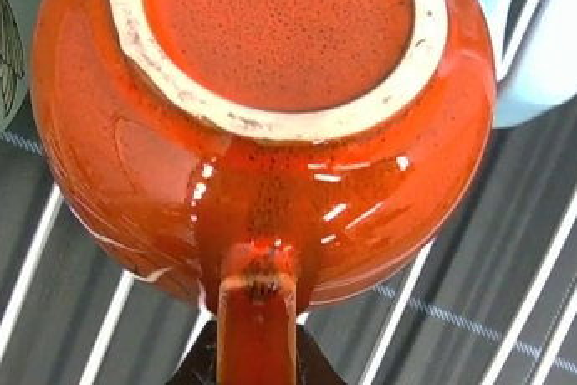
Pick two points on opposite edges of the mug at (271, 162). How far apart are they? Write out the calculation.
True size ≈ 8.0 cm
Endpoints: (41, 13), (414, 255)
Apparent size = √((414 − 41)² + (255 − 13)²) = 445 px
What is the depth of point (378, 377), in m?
0.225
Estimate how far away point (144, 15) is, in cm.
10.2
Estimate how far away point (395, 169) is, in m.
0.110
